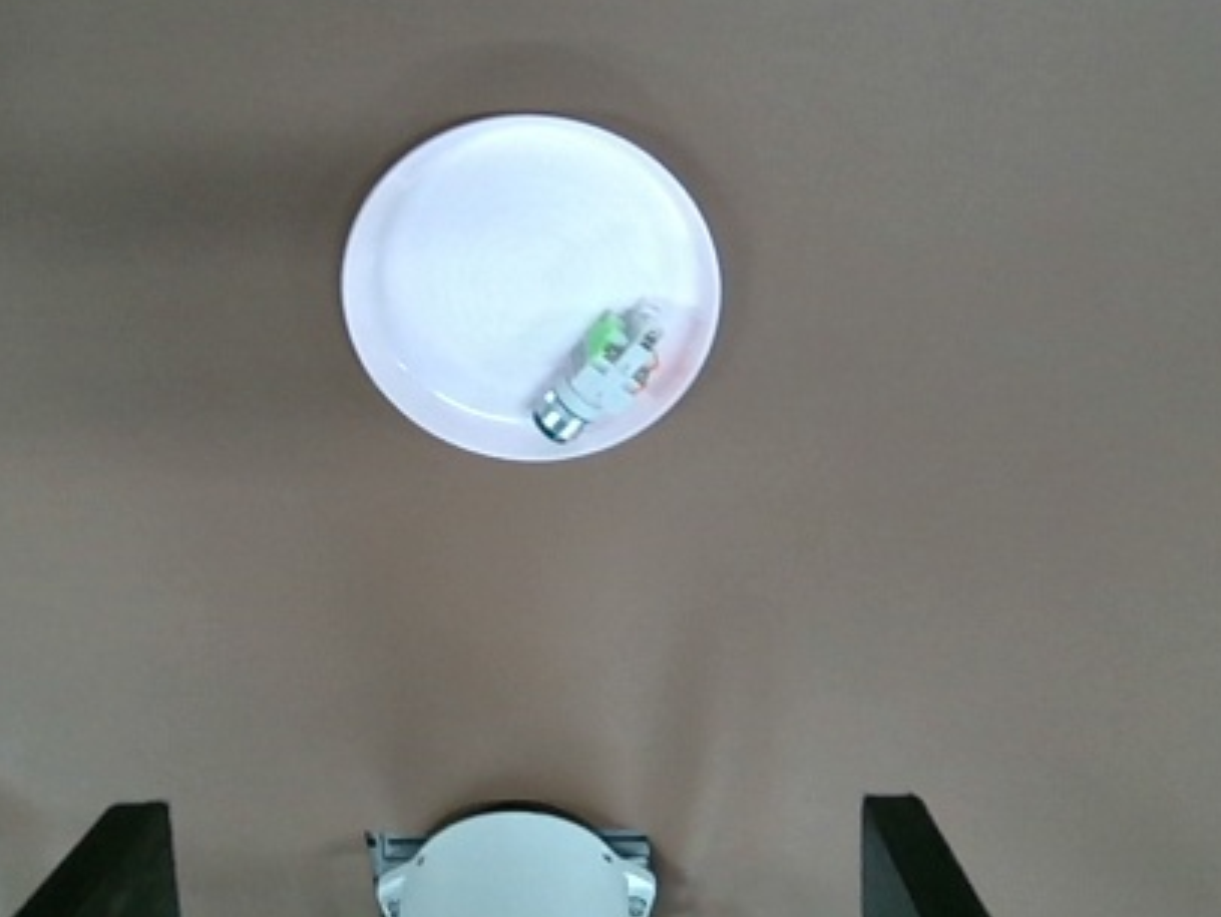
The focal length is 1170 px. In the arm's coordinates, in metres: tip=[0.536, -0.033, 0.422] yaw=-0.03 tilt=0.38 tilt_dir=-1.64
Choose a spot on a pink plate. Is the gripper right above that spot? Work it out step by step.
Pink plate: pixel (455, 275)
Spot straight below the gripper: (572, 91)
Error right in the picture ≈ -0.059 m
Error up in the picture ≈ -0.089 m
Picture right, in the arm's axes = (cos(yaw), sin(yaw)) = (cos(-0.03), sin(-0.03)) = (1.000, -0.030)
Picture up, in the arm's axes = (-sin(yaw), cos(yaw)) = (0.030, 1.000)
Move = error right × picture right + error up × picture up = -0.059 × (1.000, -0.030) + (-0.089) × (0.030, 1.000) = (-0.062, -0.087) m
Target = tip + move = (0.536, -0.033) + (-0.062, -0.087) = (0.474, -0.120) m
Length of the move = √((-0.062)² + (-0.087)²) = 0.107 m
Lined up (within 0.02 m)? 0.107 ≥ 0.02, so no
